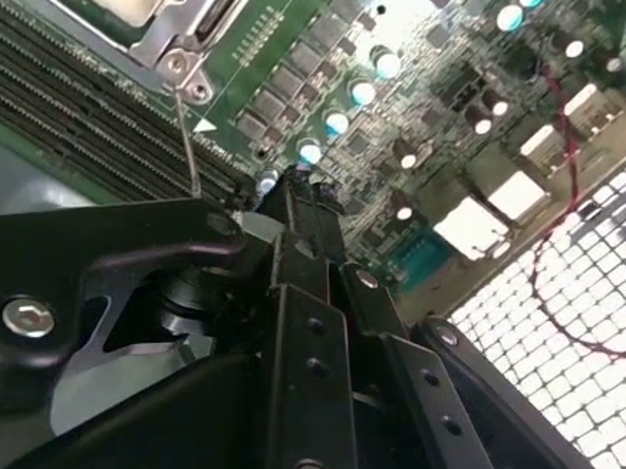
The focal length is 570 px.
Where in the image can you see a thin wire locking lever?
(191, 162)

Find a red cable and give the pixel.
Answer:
(572,167)

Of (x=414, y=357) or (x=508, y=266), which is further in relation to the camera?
(x=508, y=266)

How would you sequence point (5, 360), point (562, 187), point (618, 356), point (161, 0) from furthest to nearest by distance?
point (562, 187)
point (161, 0)
point (618, 356)
point (5, 360)

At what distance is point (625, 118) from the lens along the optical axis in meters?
0.197

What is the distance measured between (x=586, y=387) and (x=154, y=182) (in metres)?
0.159

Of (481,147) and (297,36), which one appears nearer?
(297,36)

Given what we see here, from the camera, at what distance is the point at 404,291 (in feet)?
0.786

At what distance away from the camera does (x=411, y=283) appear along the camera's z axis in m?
0.239

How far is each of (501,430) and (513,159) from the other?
0.124m

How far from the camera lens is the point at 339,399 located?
79 millimetres

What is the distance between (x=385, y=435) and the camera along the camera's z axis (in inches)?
3.40

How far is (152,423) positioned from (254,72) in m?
0.155

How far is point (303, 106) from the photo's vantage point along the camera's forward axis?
207 mm

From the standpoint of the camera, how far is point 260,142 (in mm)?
213

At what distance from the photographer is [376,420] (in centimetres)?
8.9

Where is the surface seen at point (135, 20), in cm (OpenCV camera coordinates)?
(-5.8, -7.0, 18.1)

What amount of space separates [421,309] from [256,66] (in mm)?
111

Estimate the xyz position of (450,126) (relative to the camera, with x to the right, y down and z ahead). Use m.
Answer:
(0.050, -0.040, 0.216)
